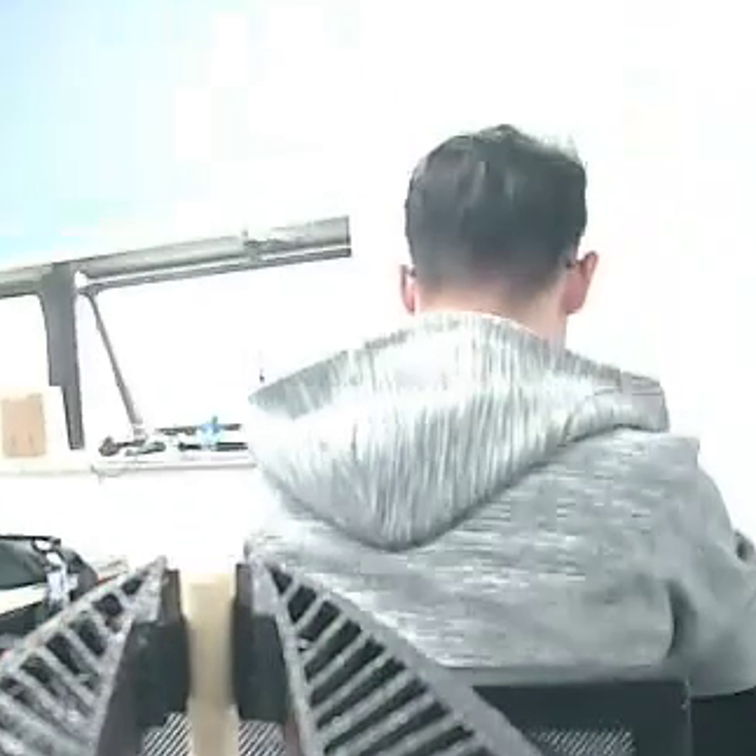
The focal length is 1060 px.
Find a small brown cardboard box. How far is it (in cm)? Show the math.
Location: (26, 424)
Opposite edges: (0, 427), (65, 419)
Size in the image = sqrt((65 - 0)**2 + (427 - 419)**2) = 65 px
True size ~ 16.7 cm
Distance = focal length * true size / size in the image = 1060 * 16.7 / 65 = 272.3 cm
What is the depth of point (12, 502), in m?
2.607
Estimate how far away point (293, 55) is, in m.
2.326
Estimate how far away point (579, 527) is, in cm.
81.2
